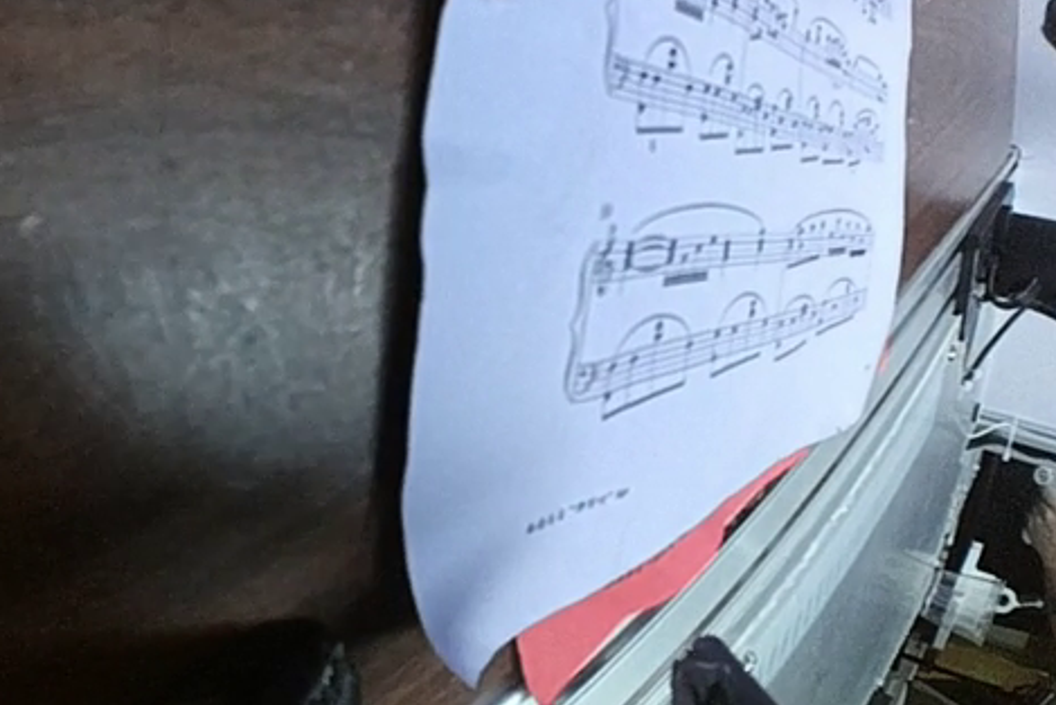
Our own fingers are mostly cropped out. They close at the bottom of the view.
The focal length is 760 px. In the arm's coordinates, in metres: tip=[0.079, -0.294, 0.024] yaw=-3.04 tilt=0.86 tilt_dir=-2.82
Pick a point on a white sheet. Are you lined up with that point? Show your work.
White sheet: at (665, 125)
Going straight down, the gripper lands at: (434, 623)
Error right in the picture ~ 0.053 m
Error up in the picture ~ 0.069 m
Picture right, in the arm's axes = (cos(yaw), sin(yaw)) = (cos(-3.04), sin(-3.04)) = (-0.995, -0.101)
Picture up, in the arm's axes = (-sin(yaw), cos(yaw)) = (0.101, -0.995)
Move = error right * picture right + error up * picture up = 0.053 * (-0.995, -0.101) + 0.069 * (0.101, -0.995) = (-0.046, -0.074) m
New position = tip + move = (0.079, -0.294) + (-0.046, -0.074) = (0.033, -0.368) m
Length of the move = sqrt((-0.046)**2 + (-0.074)**2) = 0.087 m
Lined up (within 0.02 m)? 0.087 >= 0.02, so no
